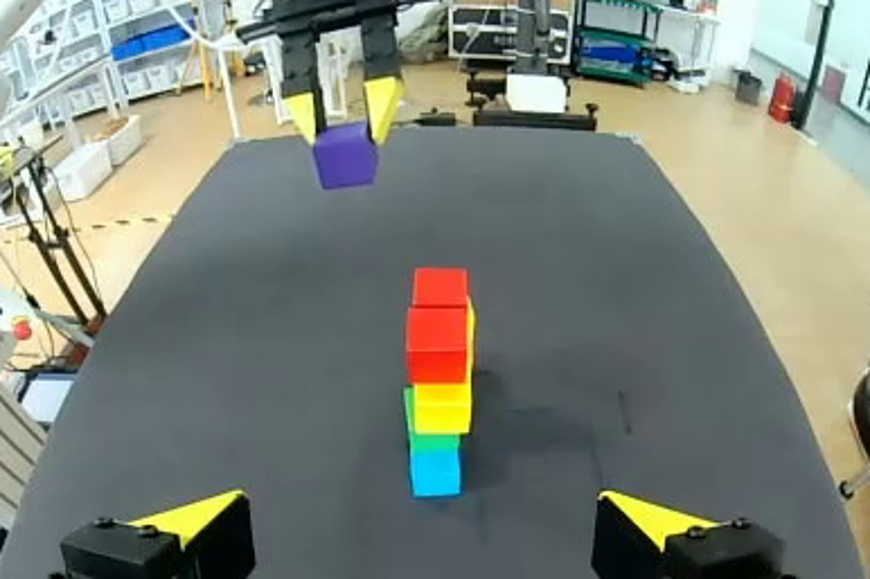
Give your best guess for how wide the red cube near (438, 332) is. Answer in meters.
0.030 m
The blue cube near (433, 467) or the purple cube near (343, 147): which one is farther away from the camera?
The blue cube
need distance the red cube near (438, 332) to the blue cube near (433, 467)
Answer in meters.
0.096 m
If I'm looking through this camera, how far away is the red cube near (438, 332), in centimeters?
24.2 cm
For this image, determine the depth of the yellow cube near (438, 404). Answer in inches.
10.0 in
